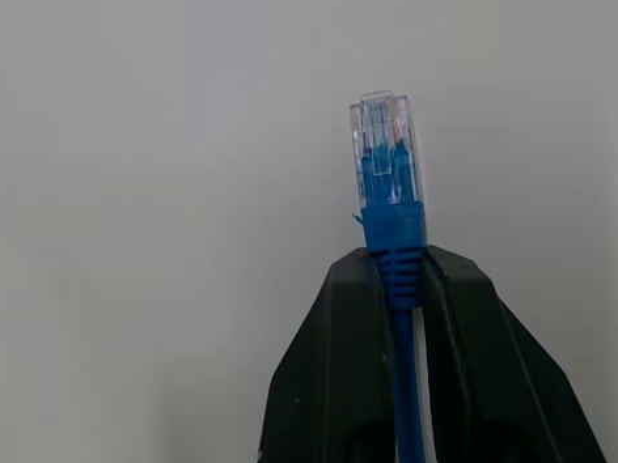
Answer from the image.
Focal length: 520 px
What depth does the camera see pixel 578,279 at, in mm? Digits only.
102
Is pixel 570,85 less than 45 millimetres out from the lens?
no
Find the distance between pixel 547,255 and the camera. Answer in mm. Digits only.
102
Pixel 359,356 is it farther from camera than pixel 495,236?
no
Give me the range from the camera to pixel 538,255. Answer in mm. Digits only.
102
In this picture, how far from the camera is pixel 385,224, in mm? Digits only.
91
Let me check the distance from pixel 359,356 to pixel 570,85. Answer in mm. Digits only.
75
